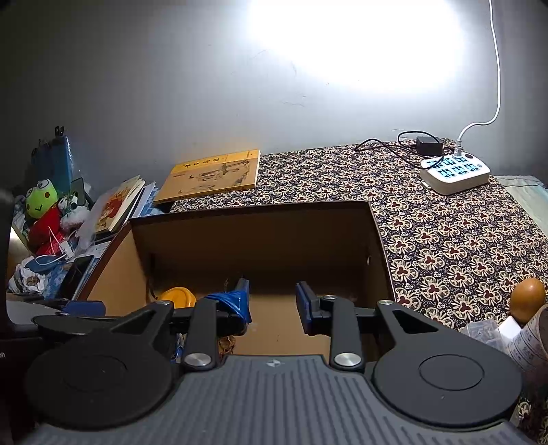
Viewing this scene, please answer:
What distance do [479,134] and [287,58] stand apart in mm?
630

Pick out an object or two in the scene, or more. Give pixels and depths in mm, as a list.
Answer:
- patterned cloth [445, 240]: 333 mm
- power strip [456, 175]: 404 mm

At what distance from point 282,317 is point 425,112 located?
25.13 inches

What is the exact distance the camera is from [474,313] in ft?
0.757

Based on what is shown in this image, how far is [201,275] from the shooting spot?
0.359 m

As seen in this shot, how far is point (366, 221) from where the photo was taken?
10.56 inches

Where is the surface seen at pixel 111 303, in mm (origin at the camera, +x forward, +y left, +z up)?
(265, 209, -103)

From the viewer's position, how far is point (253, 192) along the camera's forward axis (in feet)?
1.721

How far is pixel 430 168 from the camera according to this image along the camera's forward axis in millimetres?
435

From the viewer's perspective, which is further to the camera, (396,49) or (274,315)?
(396,49)

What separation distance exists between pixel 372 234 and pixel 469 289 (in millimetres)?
176

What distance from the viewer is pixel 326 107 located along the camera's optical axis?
1.918ft

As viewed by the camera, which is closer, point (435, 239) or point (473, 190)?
point (435, 239)

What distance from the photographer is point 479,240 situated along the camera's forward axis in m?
0.314

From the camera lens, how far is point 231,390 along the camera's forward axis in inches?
1.81

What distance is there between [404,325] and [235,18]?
0.651 meters

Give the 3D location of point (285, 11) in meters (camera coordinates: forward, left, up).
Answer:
(0.440, -0.025, 0.489)

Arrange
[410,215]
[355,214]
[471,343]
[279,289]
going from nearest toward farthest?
[471,343] → [355,214] → [279,289] → [410,215]
